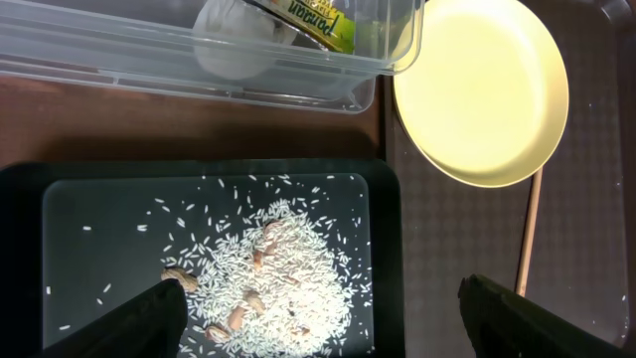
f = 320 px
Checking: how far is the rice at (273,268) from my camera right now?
0.261 m

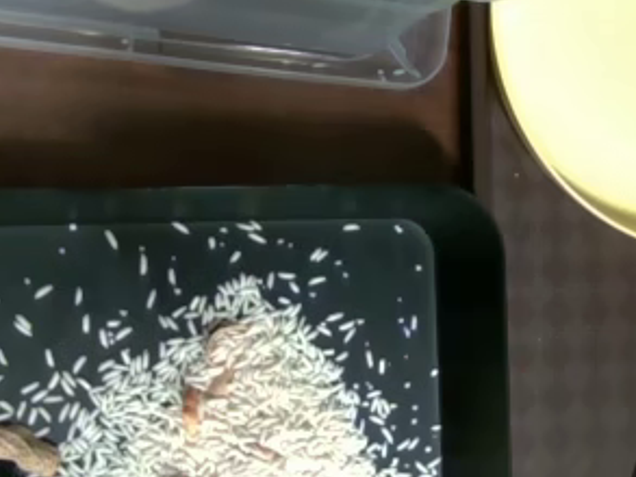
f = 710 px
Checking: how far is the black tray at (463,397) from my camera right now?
0.273 m

